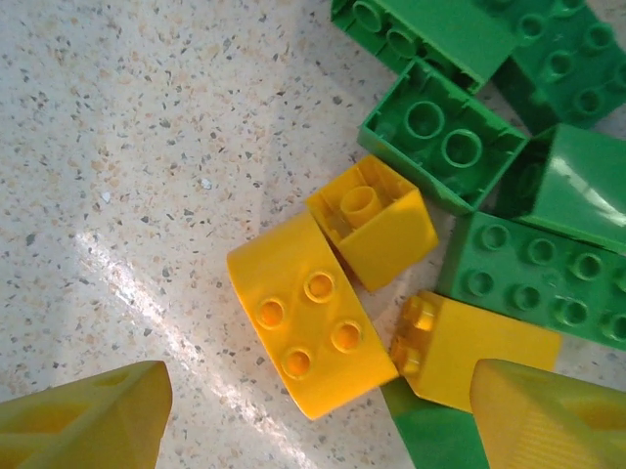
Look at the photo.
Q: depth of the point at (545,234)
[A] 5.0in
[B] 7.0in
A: A
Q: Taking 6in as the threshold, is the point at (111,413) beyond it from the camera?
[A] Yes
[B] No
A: B
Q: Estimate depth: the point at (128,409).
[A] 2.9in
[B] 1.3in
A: A
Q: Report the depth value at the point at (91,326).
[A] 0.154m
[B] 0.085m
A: A
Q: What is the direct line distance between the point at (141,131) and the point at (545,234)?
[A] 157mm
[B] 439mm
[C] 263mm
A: A
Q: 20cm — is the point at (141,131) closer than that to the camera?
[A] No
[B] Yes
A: B
